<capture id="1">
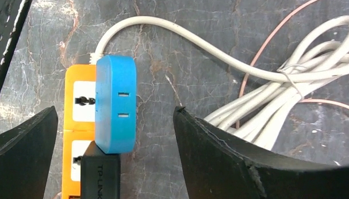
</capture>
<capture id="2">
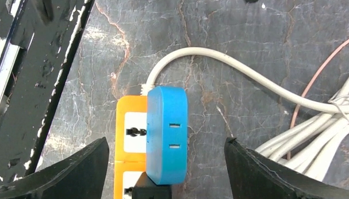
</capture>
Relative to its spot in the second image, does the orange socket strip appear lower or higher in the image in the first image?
higher

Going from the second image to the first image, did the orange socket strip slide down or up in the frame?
up

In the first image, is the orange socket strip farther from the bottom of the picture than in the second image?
yes

